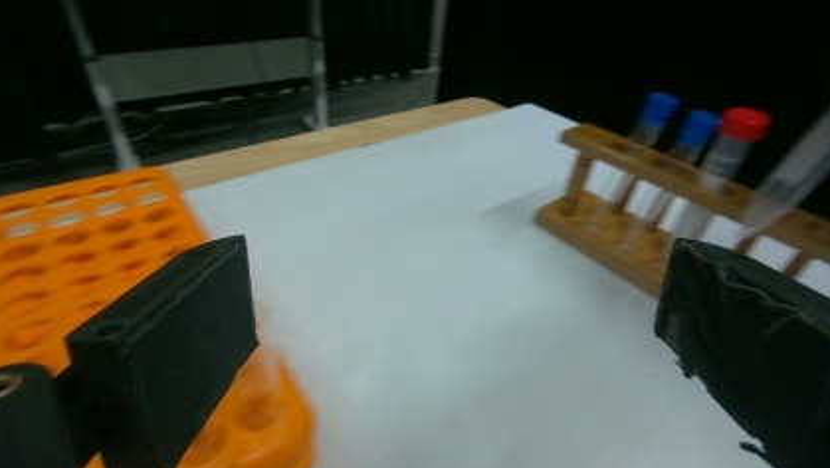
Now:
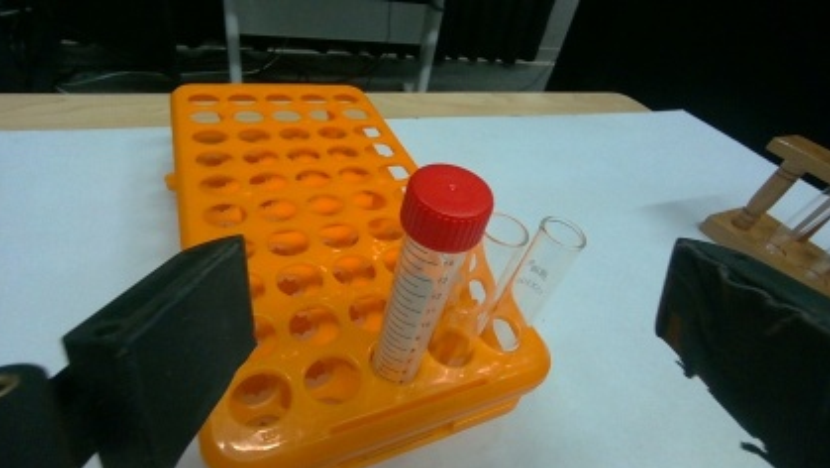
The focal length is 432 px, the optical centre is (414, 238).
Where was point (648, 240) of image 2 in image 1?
[482, 248]
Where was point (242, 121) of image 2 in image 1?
[15, 237]
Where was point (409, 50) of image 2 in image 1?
[301, 83]
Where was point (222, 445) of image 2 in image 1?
out of view
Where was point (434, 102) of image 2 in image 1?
[283, 148]
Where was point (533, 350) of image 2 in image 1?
[295, 419]
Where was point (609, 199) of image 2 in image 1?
[446, 213]
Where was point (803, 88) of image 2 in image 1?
[644, 57]
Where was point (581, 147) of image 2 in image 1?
[423, 165]
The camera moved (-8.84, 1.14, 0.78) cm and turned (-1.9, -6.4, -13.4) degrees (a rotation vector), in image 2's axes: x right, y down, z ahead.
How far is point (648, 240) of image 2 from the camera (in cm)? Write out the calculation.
In image 1: (482, 248)
Lens distortion: small
Corrected for the turn = (482, 248) rotated by (1.9, 6.4, 13.4) degrees = (529, 255)
Parallax in x = 529 - 648 = -119 px
Pixels from centre = 529 - 414 = 115 px
Depth = (focal length * move right - pixels from centre * move ahead) / parallax = (432 * (-8.84) - 115 * 0.78) / (-119) = (-3818.88 - 89.7) / (-119) = -3908.58 / (-119) = 32.8 cm
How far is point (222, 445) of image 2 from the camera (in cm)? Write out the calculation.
In image 1: out of view, so can't triangulate
Depth ~ 12.0 cm
